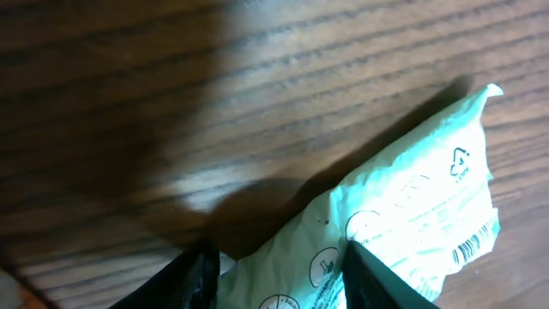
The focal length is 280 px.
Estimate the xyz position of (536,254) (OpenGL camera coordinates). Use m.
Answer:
(0.184, -0.070, -0.194)

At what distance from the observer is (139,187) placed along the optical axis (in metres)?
0.078

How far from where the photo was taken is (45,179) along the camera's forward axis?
6.9 centimetres

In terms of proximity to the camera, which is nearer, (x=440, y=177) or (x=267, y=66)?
(x=267, y=66)

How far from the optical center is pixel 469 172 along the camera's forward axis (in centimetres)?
9.8

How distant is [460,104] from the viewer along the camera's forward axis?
9.4 cm

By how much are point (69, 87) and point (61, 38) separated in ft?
0.034

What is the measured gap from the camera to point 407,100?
0.093m

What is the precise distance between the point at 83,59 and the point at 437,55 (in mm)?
98

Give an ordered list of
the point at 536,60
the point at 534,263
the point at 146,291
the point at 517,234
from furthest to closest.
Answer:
the point at 534,263 → the point at 517,234 → the point at 536,60 → the point at 146,291

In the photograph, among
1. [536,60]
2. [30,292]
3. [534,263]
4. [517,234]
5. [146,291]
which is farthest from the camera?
[534,263]

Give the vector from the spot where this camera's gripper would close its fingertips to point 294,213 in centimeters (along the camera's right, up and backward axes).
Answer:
(0.8, 1.3, -0.6)

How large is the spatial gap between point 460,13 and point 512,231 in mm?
149

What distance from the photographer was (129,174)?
7.5 centimetres

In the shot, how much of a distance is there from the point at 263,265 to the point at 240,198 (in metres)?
0.023

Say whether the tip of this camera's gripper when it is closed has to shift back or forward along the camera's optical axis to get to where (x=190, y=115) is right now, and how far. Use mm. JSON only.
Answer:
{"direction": "back", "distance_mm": 23}

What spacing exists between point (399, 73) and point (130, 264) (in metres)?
0.105

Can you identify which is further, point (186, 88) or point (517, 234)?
point (517, 234)

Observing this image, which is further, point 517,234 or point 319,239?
point 517,234

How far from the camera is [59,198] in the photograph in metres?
0.072

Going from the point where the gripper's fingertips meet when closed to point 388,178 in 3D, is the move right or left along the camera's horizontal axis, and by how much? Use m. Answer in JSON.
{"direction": "right", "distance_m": 0.037}

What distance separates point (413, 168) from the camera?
8.9cm

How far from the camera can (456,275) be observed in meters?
0.170

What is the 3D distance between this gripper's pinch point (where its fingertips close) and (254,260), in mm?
7

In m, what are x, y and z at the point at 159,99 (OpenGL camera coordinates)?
(-0.029, 0.014, -0.068)

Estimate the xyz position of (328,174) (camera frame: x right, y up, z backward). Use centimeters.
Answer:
(1.8, -0.7, -9.8)

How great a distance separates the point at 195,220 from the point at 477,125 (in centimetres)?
9.8
